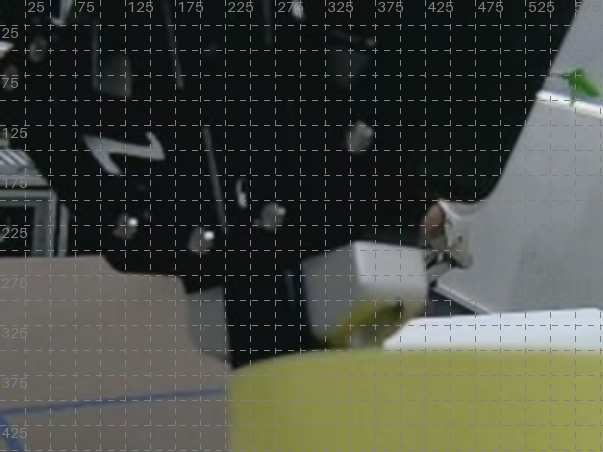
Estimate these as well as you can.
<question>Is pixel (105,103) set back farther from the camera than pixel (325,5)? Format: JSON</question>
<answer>{"result": true}</answer>
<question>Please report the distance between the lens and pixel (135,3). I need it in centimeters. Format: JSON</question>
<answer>{"result_cm": 20.7}</answer>
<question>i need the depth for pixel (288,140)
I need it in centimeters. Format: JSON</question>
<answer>{"result_cm": 18.4}</answer>
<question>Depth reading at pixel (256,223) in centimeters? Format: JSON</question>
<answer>{"result_cm": 18.9}</answer>
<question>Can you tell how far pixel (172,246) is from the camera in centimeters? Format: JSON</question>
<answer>{"result_cm": 20.6}</answer>
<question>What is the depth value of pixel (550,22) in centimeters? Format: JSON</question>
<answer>{"result_cm": 17.1}</answer>
